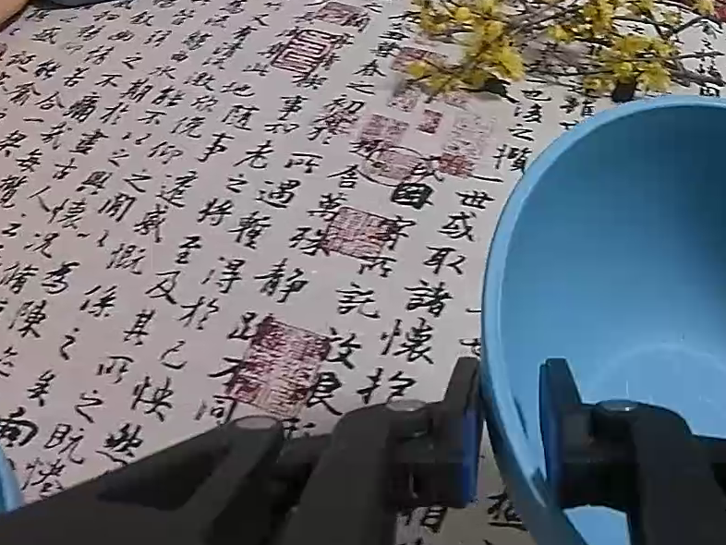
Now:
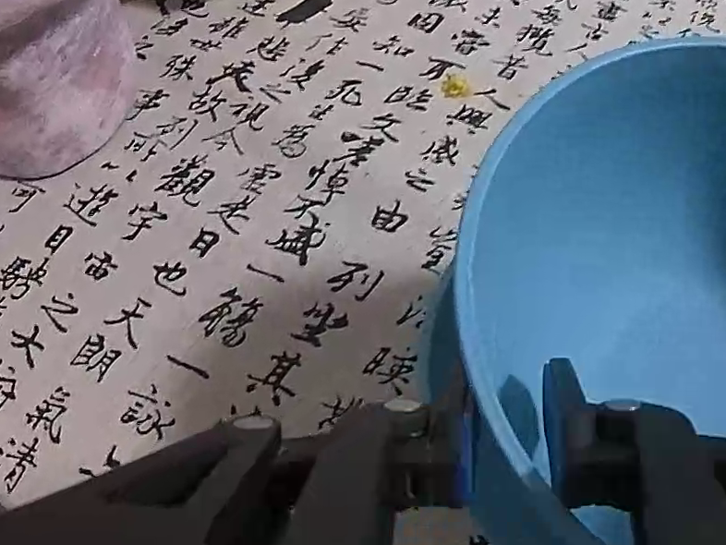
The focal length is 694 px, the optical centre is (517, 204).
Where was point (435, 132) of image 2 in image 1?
out of view
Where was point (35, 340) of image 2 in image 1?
out of view
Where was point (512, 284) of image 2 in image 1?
out of view
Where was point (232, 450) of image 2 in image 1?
on the gripper
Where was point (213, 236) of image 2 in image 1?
out of view
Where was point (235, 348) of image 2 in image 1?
out of view
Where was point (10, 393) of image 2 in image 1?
out of view
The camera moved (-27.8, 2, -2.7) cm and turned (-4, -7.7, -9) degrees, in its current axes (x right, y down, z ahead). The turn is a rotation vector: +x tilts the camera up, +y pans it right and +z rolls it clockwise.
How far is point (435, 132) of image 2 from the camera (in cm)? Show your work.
Match in image 1: out of view, so can't triangulate
Estimated depth ~ 35.3 cm
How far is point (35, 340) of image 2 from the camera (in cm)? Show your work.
Match in image 1: out of view, so can't triangulate
Estimated depth ~ 24.2 cm
